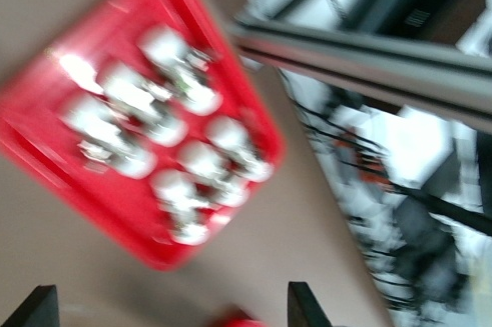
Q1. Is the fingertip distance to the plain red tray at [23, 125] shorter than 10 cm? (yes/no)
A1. no

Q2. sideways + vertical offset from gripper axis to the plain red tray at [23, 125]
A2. left 17.2 cm; up 6.1 cm

